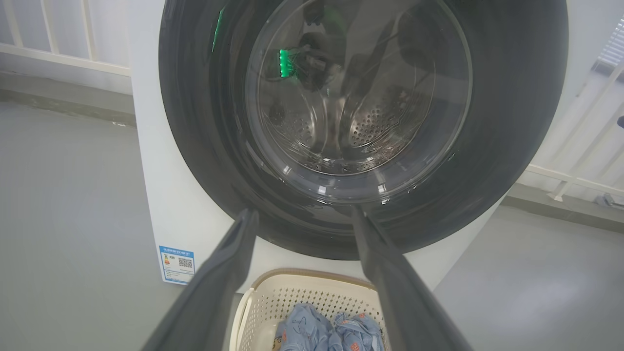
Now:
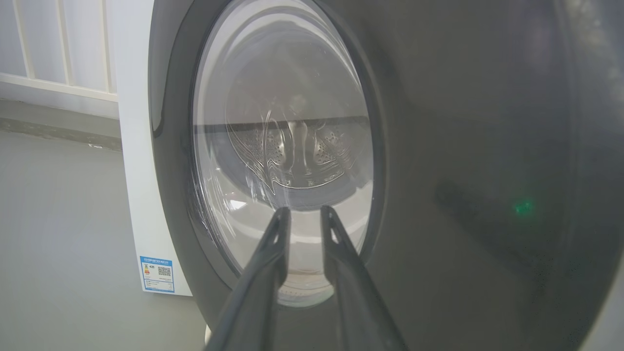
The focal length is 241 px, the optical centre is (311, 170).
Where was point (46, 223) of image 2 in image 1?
[68, 203]
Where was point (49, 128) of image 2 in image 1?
[75, 105]
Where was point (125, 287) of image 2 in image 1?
[145, 275]
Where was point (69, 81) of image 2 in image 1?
[92, 56]
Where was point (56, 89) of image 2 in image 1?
[81, 65]
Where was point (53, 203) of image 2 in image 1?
[76, 181]
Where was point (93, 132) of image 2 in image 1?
[117, 110]
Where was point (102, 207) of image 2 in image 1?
[124, 187]
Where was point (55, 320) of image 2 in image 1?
[72, 308]
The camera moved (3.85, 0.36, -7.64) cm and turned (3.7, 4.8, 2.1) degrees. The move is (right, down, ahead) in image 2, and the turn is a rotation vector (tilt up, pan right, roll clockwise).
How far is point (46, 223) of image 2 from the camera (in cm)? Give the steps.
Match in image 1: (68, 203)
Lens distortion: too large to triangulate
Depth by eye ≈ 65.8 cm
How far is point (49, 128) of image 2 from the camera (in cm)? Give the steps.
Match in image 1: (75, 105)
Lens distortion: too large to triangulate
Depth by eye ≈ 100.9 cm
